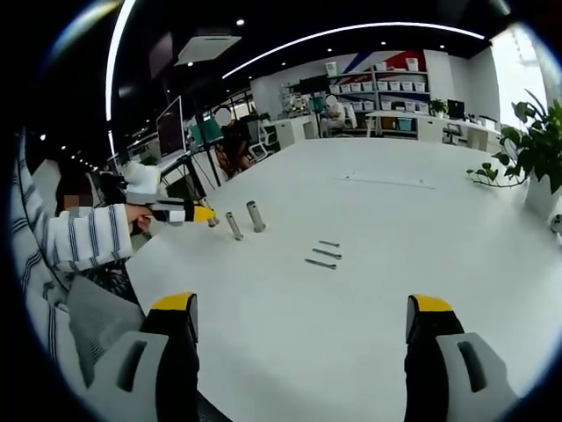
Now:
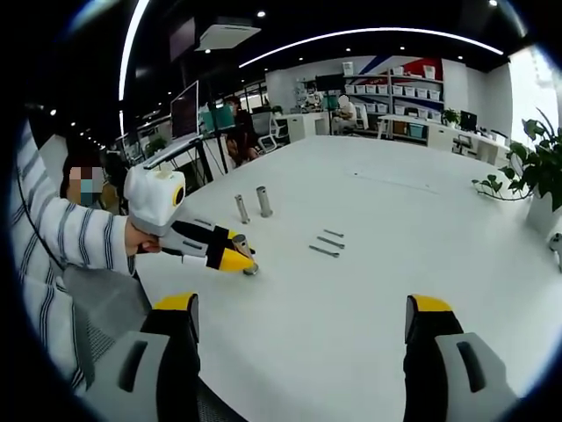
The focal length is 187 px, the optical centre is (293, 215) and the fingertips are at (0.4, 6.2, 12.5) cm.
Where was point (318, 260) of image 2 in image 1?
[315, 274]
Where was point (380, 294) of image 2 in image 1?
[381, 303]
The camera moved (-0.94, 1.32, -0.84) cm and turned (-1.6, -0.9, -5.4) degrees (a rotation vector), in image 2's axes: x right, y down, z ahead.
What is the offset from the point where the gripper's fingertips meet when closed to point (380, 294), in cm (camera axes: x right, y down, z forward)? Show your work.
In image 1: (381, 303)
Lens distortion: too large to triangulate
Estimated depth ≈ 20.7 cm
Right of the camera ≈ 11.3 cm
Down from the camera ≈ 10.3 cm
From the fingertips = (right, down, depth) − fingertips = (11.3, 10.3, 20.7) − (0.4, 6.2, 12.5) = (10.9, 4.1, 8.2) cm
Between the fingers? no
